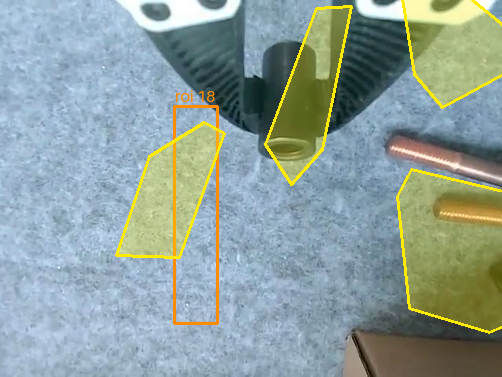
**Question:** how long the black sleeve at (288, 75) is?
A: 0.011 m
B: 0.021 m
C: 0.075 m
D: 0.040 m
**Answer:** D

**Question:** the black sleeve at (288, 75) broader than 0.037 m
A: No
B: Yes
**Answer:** A

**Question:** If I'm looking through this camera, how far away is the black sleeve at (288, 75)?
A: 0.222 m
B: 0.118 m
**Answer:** B

